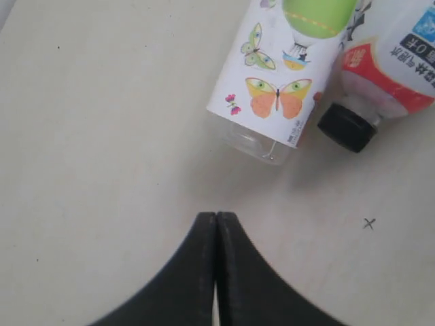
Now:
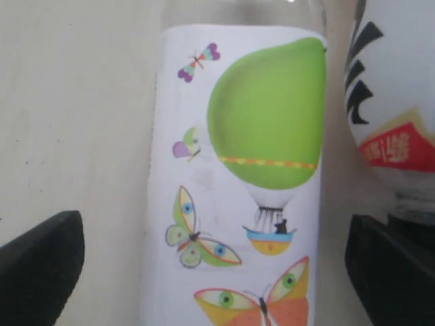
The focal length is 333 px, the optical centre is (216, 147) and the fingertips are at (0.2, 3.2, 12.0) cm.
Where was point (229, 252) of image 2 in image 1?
[270, 62]
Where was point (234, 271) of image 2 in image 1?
[269, 72]
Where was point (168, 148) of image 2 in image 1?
[258, 1]
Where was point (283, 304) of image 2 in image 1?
[288, 96]
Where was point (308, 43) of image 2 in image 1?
out of view
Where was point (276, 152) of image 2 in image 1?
[315, 15]
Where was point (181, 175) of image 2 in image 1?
[260, 17]
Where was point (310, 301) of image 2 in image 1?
[304, 105]
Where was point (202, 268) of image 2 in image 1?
[254, 67]
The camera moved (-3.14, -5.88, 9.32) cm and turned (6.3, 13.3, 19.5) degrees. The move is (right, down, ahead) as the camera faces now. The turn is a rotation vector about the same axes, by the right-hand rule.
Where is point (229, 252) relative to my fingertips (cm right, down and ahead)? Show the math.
Match in image 1: (270, 62)
Lens distortion: small
With the camera's turn undone = (270, 62) rotated by (-6.3, -13.3, -19.5) degrees = (169, 100)
Parallax in y = 100 − 252 = -152 px
Pixels from centre = 100 − 147 = -47 px
Depth = (focal length × move down − pixels from centre × move ahead) ÷ parallax = (333 × (-5.88) − (-47) × 9.32) ÷ (-152) = (-1958.04 − (-438.04)) ÷ (-152) = -1520 ÷ (-152) = 10.0 cm
Right of the camera = (x − centre x) × depth ÷ focal length = (229 − 216) × 10.0 ÷ 333 = 0.4 cm
Down from the camera = (y − centre y) × depth ÷ focal length = (252 − 147) × 10.0 ÷ 333 = 3.2 cm
Offset = (right, down, depth) − fingertips = (0.4, 3.2, 10.0) − (0.2, 3.2, 12.0) = (0.2, 0.0, -2.0) cm
Is that point where the fingertips would close? yes
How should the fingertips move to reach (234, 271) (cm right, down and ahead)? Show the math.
Match in image 1: (269, 72)
Lens distortion: small
With the camera's turn undone = (269, 72) rotated by (-6.3, -13.3, -19.5) degrees = (171, 109)
Parallax in y = 109 − 271 = -162 px
Pixels from centre = 109 − 147 = -38 px
Depth = (focal length × move down − pixels from centre × move ahead) ÷ parallax = (333 × (-5.88) − (-38) × 9.32) ÷ (-162) = (-1958.04 − (-354.16)) ÷ (-162) = -1603.88 ÷ (-162) = 9.9 cm
Right of the camera = (x − centre x) × depth ÷ focal length = (234 − 216) × 9.9 ÷ 333 = 0.5 cm
Down from the camera = (y − centre y) × depth ÷ focal length = (271 − 147) × 9.9 ÷ 333 = 3.7 cm
Offset = (right, down, depth) − fingertips = (0.5, 3.7, 9.9) − (0.2, 3.2, 12.0) = (0.3, 0.5, -2.1) cm
Is that point where the fingertips would close? yes
